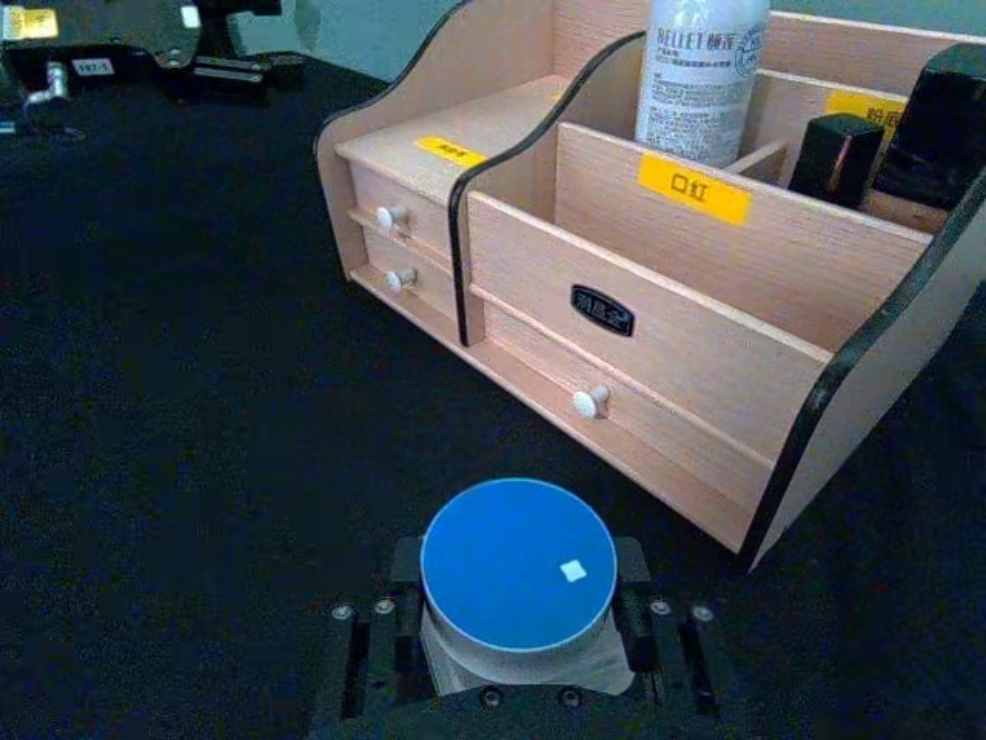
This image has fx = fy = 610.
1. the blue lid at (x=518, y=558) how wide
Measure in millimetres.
45 millimetres
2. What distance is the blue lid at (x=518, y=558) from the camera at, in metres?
0.143 metres
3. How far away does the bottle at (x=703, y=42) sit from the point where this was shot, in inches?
8.7 inches
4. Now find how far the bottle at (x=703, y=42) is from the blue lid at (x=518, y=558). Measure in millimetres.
196 millimetres
